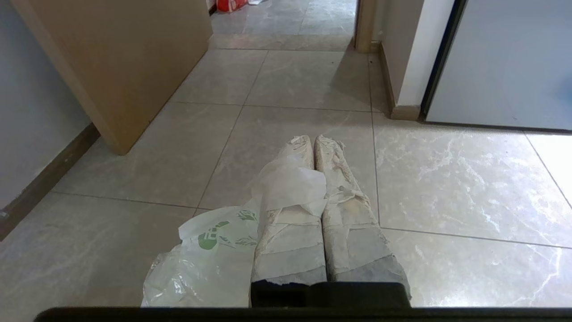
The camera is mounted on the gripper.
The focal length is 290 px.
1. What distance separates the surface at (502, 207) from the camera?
Approximately 93.0 centimeters.
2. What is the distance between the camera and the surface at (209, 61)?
Approximately 174.4 centimeters.
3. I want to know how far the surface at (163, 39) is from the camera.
Approximately 138.1 centimeters.
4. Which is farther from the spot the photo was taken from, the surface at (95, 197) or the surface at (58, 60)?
The surface at (95, 197).
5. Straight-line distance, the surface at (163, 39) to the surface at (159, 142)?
Approximately 52.8 centimeters.
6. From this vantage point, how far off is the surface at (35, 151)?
Approximately 103.2 centimeters.
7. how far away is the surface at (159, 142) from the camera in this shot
Approximately 124.1 centimeters.
